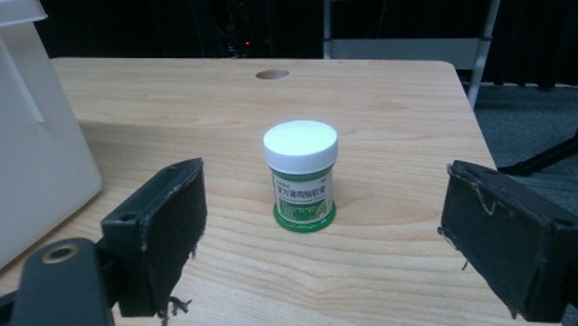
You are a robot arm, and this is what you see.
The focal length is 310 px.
Input: Say the depth of the jar at (301, 175). I need it in cm. A rough figure will do.
Output: 16 centimetres
Input: In this picture, how far from the camera is the box wall at (27, 156)? I need it in cm. A rough figure will do.
Output: 17 centimetres
Input: Please estimate how far the spot at (155, 20) lies from the spot at (81, 30). I need it in cm. A rough figure will do.
Output: 49 centimetres
Input: camera to the spot at (318, 197) distance pls
I need it in cm. A rough figure will do.
Output: 17 centimetres
Input: From the camera, how far is the spot at (155, 20)? I need it in cm. A rough figure will do.
Output: 201 centimetres
Input: At what distance from the camera does the spot at (73, 150) appear? I need it in cm. A rough figure will do.
Output: 20 centimetres
Input: From this vantage point, how far off is the spot at (392, 214)? I need it in cm. A rough figure will do.
Output: 19 centimetres
Input: Relative to the camera, is the spot at (81, 30) nearer than the spot at (484, 26)? (yes/no)
Output: No
